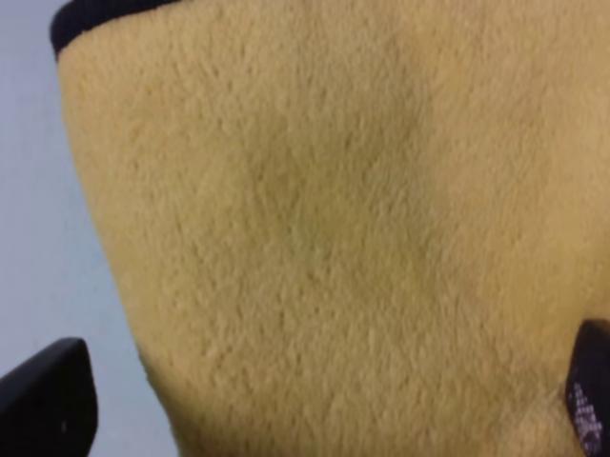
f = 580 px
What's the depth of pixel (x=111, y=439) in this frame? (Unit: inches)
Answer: 7.7 inches
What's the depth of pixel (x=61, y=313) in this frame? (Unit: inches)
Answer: 8.0 inches
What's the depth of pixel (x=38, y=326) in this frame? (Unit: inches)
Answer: 8.1 inches
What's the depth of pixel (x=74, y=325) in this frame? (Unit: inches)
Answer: 8.0 inches
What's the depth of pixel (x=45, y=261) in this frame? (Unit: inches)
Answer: 8.1 inches
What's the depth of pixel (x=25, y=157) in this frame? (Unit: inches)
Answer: 8.3 inches
